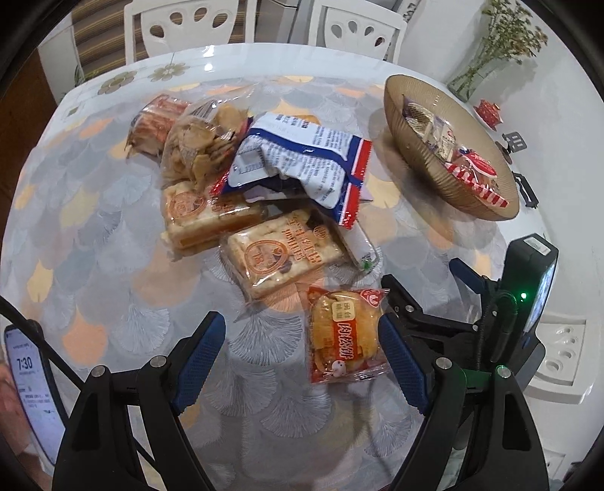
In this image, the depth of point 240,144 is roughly 0.147m.
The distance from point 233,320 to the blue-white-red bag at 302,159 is 0.123m.
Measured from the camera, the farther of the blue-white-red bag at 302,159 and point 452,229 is point 452,229.
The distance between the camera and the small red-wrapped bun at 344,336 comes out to 0.151m.
